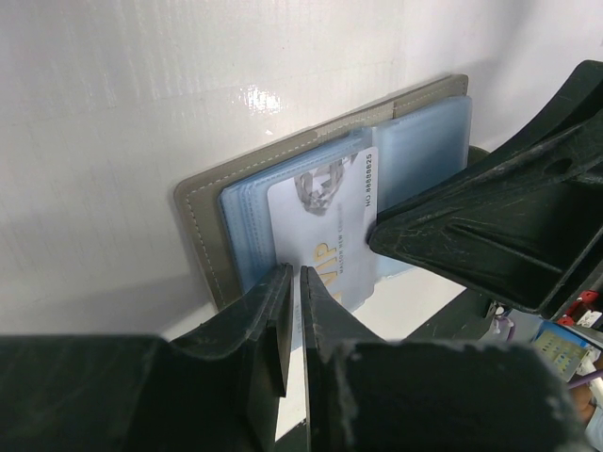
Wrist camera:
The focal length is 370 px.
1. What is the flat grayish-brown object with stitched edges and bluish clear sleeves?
It looks like a card holder.
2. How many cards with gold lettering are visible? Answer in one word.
One
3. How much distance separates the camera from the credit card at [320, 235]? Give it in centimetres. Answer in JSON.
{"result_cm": 15.7}
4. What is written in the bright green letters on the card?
The large letters on the card are gold, not bright green, and they appear to read VIP.
